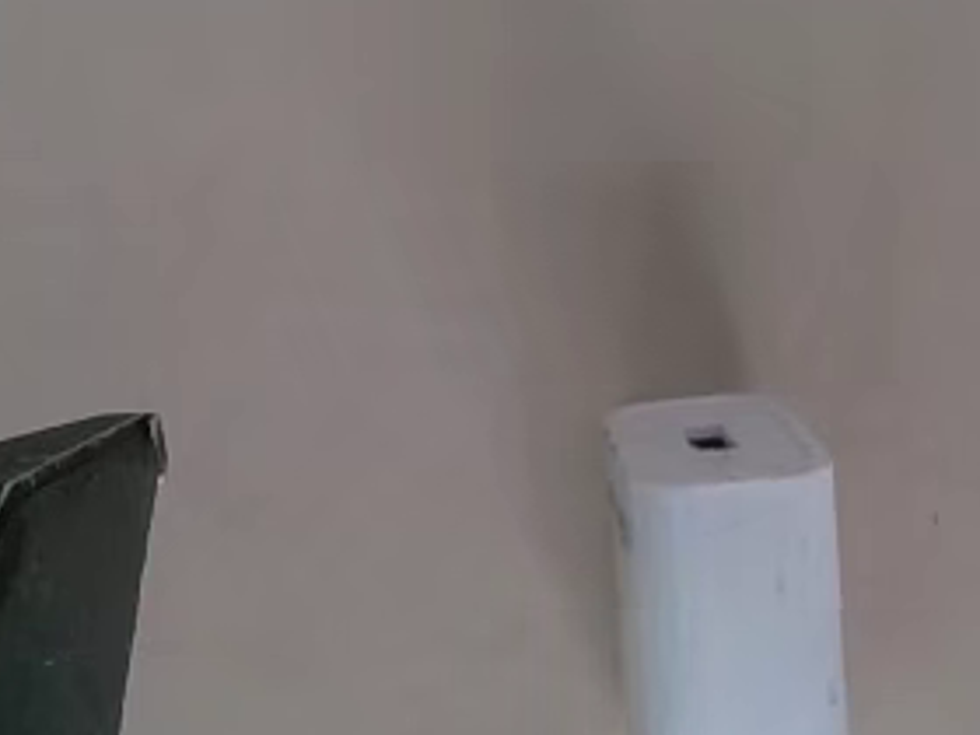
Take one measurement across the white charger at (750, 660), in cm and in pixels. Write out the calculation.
Real span: about 2.3 cm
Edge pixels: (625, 669), (842, 655)
Span in pixels = sqrt((842 - 625)^2 + (669 - 655)^2) = 217 px
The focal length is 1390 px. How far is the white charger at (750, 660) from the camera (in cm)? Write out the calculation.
Depth = focal length * real span / span in pixels = 1390 * 2.3 / 217 = 14.7 cm
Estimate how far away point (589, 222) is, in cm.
17.1
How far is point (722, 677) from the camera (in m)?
0.147
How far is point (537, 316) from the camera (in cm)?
17.3
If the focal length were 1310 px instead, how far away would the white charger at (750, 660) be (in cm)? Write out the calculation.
Depth = focal length * real span / span in pixels = 1310 * 2.3 / 217 = 13.9 cm
